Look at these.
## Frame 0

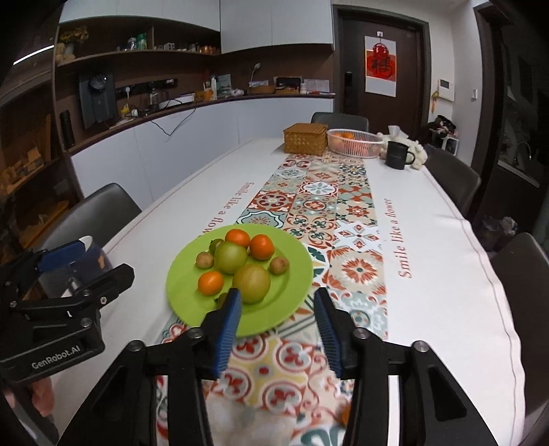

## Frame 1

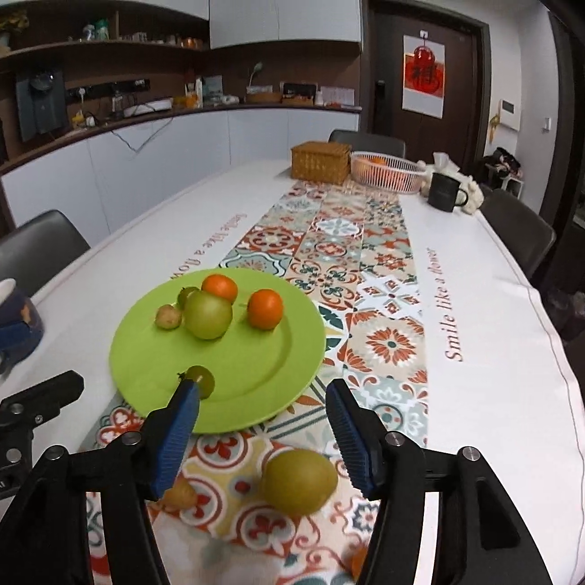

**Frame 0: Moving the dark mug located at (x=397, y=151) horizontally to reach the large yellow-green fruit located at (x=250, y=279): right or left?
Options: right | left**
left

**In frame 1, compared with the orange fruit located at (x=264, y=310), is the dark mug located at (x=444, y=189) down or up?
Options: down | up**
up

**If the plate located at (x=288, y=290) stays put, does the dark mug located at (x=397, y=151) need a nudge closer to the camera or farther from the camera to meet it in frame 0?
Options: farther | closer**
closer

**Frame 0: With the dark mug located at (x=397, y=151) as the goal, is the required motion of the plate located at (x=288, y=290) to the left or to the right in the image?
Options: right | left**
right

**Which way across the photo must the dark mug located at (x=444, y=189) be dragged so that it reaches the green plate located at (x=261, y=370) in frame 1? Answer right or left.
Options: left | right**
left

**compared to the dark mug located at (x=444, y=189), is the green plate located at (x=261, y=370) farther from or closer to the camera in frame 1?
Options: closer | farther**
closer

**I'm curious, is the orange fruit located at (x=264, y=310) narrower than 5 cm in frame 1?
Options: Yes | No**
Yes

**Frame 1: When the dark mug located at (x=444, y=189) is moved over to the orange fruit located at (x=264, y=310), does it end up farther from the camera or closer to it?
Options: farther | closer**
closer

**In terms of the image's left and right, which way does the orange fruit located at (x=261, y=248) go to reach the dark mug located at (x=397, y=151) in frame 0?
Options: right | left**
right

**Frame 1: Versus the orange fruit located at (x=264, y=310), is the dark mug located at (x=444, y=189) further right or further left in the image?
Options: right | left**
right

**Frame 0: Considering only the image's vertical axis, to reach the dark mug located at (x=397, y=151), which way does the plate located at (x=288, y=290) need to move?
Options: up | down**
up

